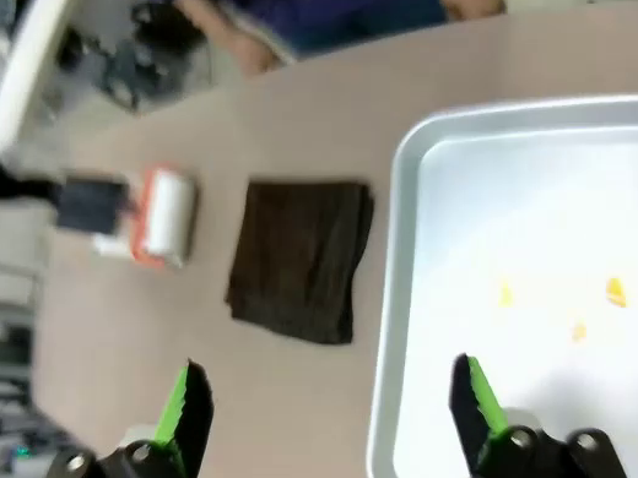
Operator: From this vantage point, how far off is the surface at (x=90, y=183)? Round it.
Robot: 53 cm or so.
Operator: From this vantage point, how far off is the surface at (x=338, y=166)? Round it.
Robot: 47 cm or so.
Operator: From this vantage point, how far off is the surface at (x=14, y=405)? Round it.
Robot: 182 cm or so.
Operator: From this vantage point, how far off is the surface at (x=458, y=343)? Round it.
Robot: 36 cm or so.
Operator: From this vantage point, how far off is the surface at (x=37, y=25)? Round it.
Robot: 138 cm or so.
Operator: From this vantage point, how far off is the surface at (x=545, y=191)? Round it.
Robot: 35 cm or so.
